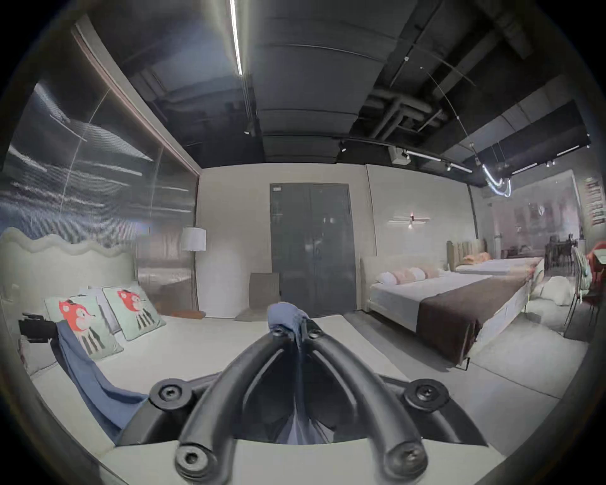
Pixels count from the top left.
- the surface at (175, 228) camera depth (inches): 87
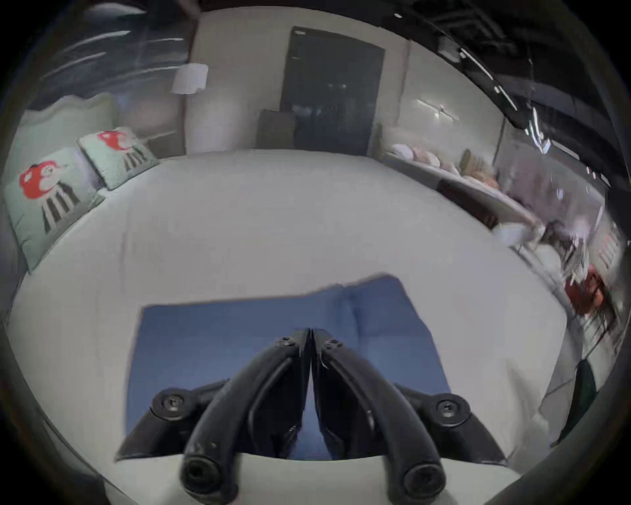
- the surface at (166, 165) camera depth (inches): 29
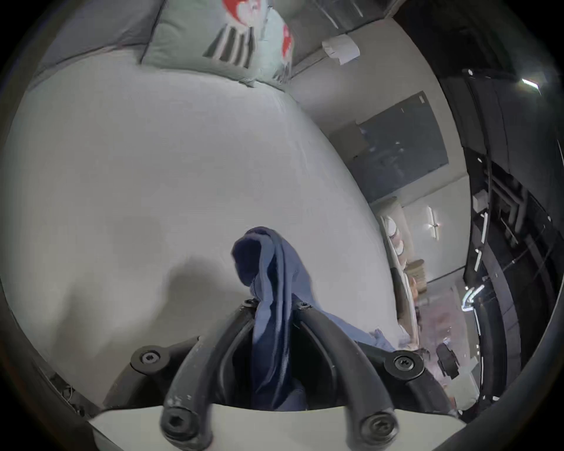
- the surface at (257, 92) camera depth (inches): 20
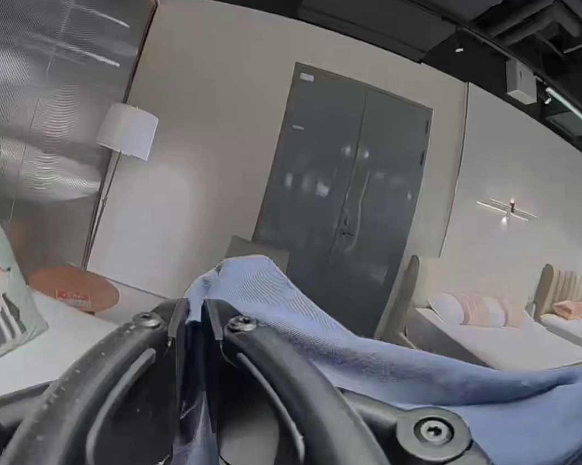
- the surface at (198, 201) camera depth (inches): 100
